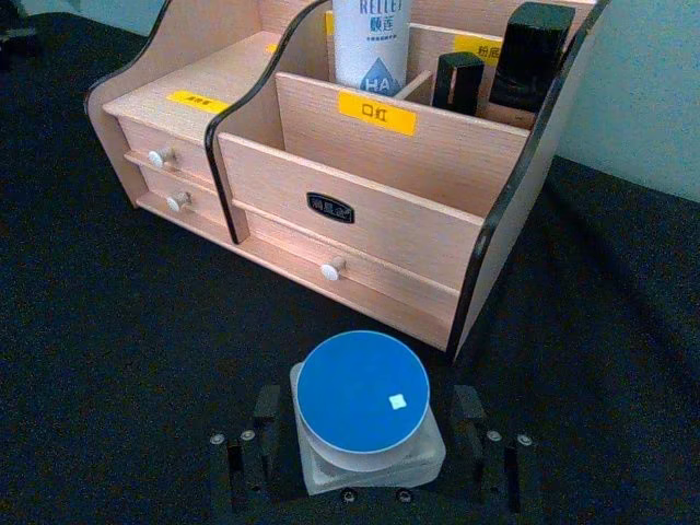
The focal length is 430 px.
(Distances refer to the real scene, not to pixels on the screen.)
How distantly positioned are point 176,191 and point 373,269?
0.169 metres

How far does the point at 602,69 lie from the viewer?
1.083 ft

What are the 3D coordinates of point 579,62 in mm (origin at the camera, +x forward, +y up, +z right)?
(221, 104, 120)

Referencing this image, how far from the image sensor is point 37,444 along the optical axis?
217mm

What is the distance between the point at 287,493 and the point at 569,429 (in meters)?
0.141

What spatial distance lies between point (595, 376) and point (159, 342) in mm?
248

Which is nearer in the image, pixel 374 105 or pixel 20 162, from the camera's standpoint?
pixel 374 105

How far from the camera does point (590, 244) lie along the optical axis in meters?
0.297

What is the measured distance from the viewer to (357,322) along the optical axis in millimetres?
264

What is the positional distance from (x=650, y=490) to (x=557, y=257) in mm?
145

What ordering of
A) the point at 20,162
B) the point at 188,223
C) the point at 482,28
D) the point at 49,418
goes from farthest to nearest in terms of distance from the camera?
the point at 20,162 → the point at 188,223 → the point at 482,28 → the point at 49,418

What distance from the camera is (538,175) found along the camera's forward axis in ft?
0.848

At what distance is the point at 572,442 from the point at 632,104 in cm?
26.9

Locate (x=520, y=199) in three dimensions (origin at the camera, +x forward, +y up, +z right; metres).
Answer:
(0.218, 0.032, 0.088)

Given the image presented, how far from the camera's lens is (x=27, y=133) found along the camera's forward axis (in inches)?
17.42

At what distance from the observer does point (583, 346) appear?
0.797 ft

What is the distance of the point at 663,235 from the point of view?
299 mm

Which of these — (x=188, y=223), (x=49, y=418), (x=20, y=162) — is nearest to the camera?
(x=49, y=418)

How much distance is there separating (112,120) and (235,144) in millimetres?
125

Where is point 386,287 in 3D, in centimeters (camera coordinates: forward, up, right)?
(25.9, -1.5, 2.4)

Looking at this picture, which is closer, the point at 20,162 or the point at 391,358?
the point at 391,358

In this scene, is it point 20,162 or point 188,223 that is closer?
point 188,223

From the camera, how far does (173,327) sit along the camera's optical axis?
0.265 meters
